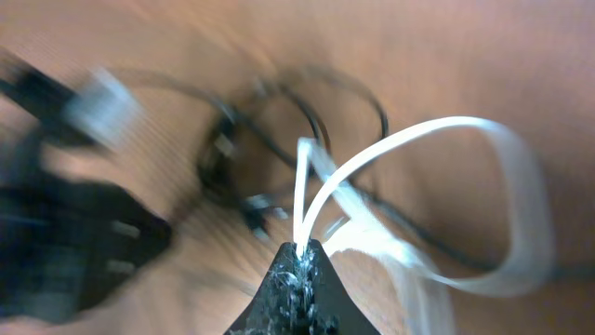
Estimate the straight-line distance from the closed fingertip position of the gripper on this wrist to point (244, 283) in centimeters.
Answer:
15.7

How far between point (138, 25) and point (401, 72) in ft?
1.267

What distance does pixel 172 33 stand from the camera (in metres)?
0.409

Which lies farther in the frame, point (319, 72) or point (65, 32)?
point (65, 32)

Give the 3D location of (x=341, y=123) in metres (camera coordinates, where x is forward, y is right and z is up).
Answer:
(0.271, 0.042, 0.039)

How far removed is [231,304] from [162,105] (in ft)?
0.782

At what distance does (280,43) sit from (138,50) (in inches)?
8.50

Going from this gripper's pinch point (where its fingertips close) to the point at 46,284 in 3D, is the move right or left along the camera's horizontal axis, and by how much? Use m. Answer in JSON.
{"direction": "left", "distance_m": 0.112}

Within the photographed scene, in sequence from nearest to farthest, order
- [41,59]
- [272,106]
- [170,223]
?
[170,223], [272,106], [41,59]

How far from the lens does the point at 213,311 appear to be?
234 millimetres

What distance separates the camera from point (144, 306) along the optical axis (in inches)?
9.90

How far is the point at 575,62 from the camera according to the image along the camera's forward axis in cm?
23.4

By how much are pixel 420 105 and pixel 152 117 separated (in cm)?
28.7

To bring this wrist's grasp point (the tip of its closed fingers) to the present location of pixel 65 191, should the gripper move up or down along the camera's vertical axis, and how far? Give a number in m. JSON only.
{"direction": "up", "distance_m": 0.023}

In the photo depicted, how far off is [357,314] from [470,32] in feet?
0.994

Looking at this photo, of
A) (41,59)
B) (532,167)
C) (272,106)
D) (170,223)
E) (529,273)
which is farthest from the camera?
(41,59)

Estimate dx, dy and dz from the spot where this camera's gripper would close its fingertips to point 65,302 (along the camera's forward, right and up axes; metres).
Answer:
(0.036, -0.100, -0.025)

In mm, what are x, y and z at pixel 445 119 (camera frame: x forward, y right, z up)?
(244, 123, 38)

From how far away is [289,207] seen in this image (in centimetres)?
25.1

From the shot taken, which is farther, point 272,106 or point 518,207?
point 272,106

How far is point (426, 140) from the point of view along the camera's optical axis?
24.1 cm

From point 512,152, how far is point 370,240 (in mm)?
123

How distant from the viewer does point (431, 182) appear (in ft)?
0.743

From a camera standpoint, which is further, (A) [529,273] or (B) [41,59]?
(B) [41,59]

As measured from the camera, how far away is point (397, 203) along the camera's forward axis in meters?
0.227

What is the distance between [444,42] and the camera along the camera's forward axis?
0.276 metres

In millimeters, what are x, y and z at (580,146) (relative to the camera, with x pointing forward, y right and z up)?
(208, 199, 14)
